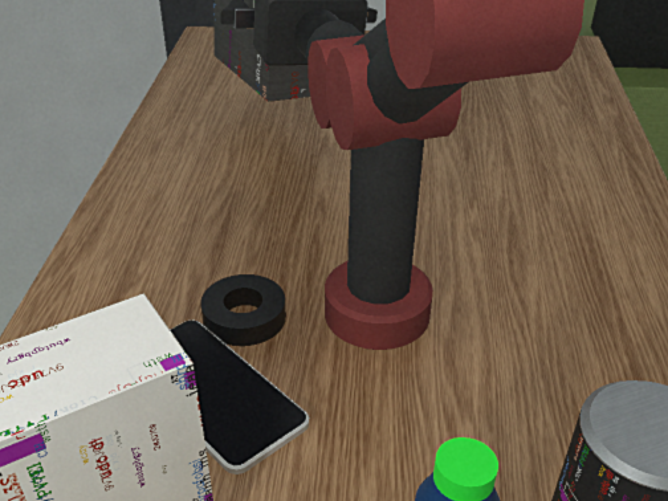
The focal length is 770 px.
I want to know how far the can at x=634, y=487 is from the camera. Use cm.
37.8 centimetres

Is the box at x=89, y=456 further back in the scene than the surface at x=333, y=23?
no

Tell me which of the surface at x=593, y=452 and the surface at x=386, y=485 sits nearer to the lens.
the surface at x=593, y=452

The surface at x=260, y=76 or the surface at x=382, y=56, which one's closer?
the surface at x=382, y=56

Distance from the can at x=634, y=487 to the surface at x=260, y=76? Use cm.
57.8 centimetres

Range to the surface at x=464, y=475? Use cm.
36.5 centimetres

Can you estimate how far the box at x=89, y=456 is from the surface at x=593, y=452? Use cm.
25.0 centimetres

